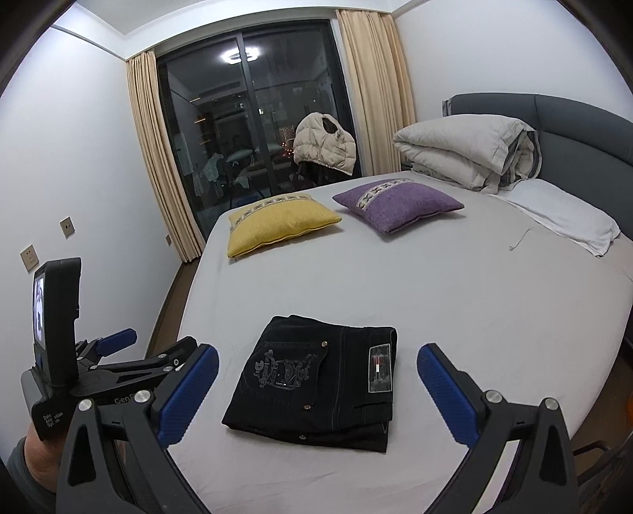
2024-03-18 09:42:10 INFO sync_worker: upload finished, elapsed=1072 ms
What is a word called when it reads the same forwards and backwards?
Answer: It is called a palindrome.
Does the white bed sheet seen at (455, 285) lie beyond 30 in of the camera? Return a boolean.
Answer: false
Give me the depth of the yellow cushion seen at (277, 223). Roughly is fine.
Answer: around 33 in
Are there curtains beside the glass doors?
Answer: Yes, there are.
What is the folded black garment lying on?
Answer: A bed with a white sheet
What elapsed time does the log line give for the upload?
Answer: 1072 ms
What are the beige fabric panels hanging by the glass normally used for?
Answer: Covering the window for privacy and blocking light
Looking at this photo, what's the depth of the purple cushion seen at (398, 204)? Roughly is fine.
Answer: around 31 in
